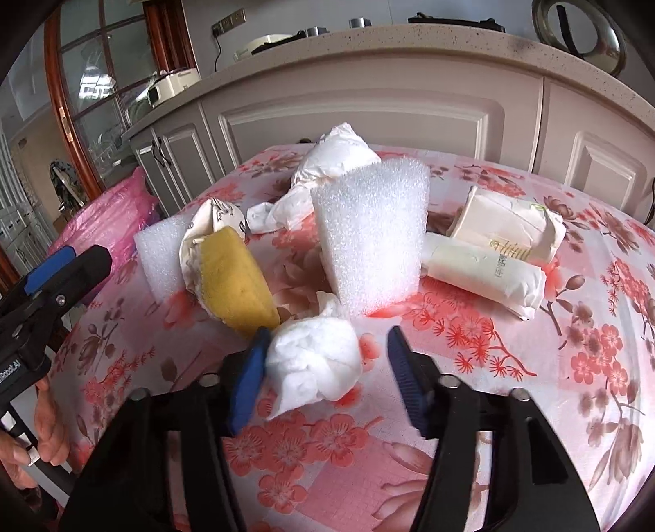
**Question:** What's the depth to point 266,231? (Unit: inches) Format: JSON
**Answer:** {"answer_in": 9.2}

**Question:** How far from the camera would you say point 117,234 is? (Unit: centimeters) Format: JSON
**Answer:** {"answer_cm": 26.0}

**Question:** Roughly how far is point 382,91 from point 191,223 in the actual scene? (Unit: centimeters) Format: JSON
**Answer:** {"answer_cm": 34.4}

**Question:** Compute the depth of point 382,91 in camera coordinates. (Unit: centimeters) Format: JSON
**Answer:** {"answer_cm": 32.0}

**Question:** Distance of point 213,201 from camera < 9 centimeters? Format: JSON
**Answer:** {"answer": false}

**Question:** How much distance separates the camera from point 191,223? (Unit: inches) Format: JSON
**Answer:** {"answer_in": 6.7}

